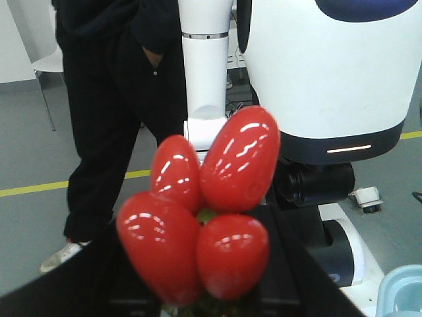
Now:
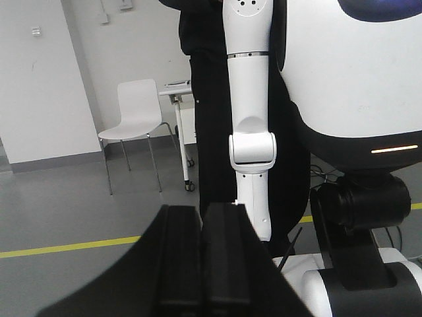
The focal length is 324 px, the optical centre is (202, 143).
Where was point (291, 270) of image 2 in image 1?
hidden
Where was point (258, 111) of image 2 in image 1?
[215, 100]
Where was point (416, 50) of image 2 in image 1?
[386, 54]
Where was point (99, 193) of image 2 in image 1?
[40, 129]
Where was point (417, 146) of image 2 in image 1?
[370, 146]
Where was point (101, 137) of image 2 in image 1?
[35, 68]
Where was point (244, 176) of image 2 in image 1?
[201, 162]
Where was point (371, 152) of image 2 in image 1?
[327, 151]
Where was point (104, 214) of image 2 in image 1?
[48, 154]
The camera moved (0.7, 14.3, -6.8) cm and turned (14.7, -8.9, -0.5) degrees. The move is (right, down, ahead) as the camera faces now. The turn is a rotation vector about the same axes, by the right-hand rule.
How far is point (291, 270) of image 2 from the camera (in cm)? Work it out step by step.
Match in image 1: hidden, so can't triangulate
Estimated depth: about 108.2 cm
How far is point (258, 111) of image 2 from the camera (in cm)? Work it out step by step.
Match in image 1: (215, 100)
Lens distortion: small
Without the rotation = (215, 100) rotated by (-14.7, 8.9, 0.5) degrees = (266, 184)
Parallax in y = 184 - 111 = 73 px
Pixels from centre = 184 - 143 = 41 px
Depth = (focal length * move down - pixels from centre * move ahead) / parallax = (324 * 14.3 - 41 * (-6.8)) / 73 = (4633.2 - (-278.8)) / 73 = 4912 / 73 = 67.3 cm
